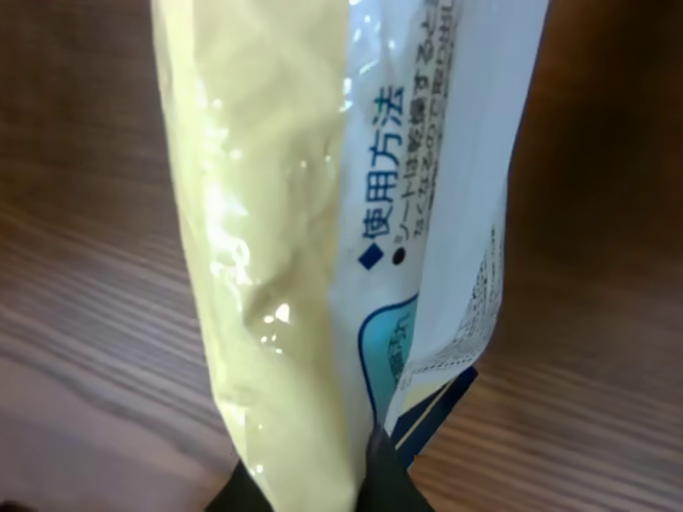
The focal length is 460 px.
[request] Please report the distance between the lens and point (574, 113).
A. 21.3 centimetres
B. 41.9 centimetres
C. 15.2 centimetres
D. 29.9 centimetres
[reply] A
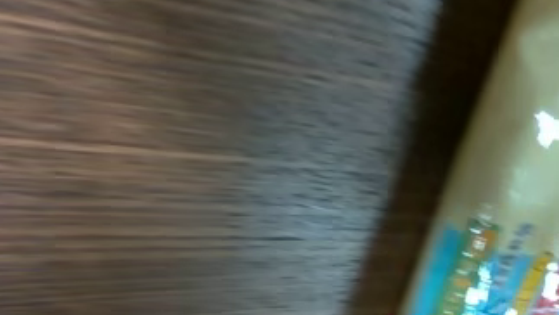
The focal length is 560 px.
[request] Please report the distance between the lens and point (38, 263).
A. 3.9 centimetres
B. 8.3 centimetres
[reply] B
